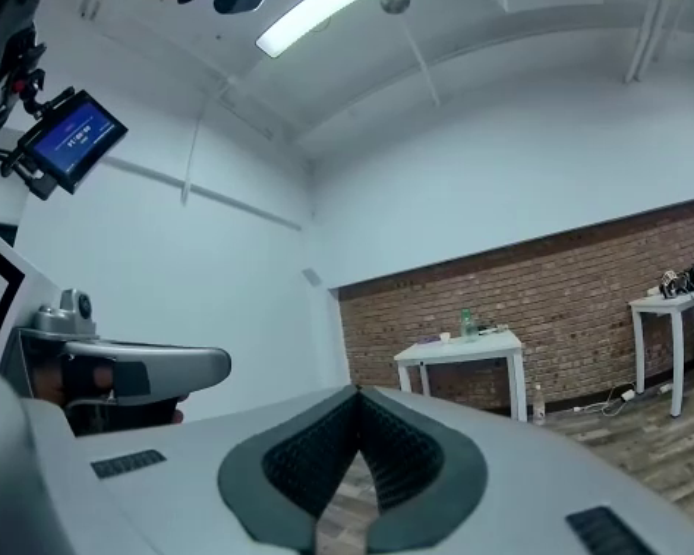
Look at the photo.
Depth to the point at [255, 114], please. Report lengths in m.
2.08

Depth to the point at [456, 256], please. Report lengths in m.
1.76

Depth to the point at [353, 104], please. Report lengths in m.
2.01

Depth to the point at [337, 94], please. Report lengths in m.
2.02

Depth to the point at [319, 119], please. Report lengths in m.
2.24

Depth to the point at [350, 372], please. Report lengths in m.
2.37

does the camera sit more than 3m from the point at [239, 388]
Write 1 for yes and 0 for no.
0

